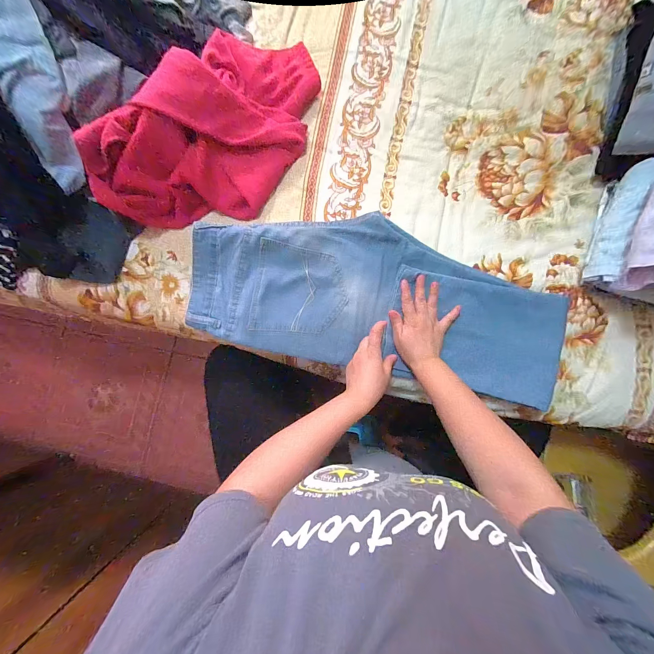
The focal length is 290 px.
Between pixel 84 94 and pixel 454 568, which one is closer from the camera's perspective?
pixel 454 568

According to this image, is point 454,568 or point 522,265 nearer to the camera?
point 454,568

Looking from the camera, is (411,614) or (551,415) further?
(551,415)

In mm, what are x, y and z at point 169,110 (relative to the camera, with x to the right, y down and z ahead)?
(-245, -336, 446)

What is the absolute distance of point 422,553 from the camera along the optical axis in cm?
22.3

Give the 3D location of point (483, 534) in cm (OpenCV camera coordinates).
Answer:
(12.8, 17.1, 23.6)

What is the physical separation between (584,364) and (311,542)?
54.4cm

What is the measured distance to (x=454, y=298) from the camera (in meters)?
0.506

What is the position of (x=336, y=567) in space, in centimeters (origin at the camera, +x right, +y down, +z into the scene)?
(0.7, 17.5, 20.9)

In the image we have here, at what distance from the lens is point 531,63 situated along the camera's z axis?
547 mm

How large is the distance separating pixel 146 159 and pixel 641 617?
28.39 inches

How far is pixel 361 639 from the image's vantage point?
0.176m

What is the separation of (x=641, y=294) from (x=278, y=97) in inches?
28.66

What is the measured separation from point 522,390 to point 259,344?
452 mm

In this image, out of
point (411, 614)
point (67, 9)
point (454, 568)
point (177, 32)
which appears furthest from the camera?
point (177, 32)

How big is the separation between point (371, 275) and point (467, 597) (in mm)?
418

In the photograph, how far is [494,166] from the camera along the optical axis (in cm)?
54.7

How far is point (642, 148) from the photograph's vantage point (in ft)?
1.455

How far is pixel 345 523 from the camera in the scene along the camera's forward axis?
23.9 centimetres

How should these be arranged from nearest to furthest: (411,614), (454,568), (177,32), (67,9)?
1. (411,614)
2. (454,568)
3. (67,9)
4. (177,32)

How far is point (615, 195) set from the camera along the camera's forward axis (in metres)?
0.493

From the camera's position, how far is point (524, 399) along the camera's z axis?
47.9 centimetres

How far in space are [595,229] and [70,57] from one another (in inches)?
34.74
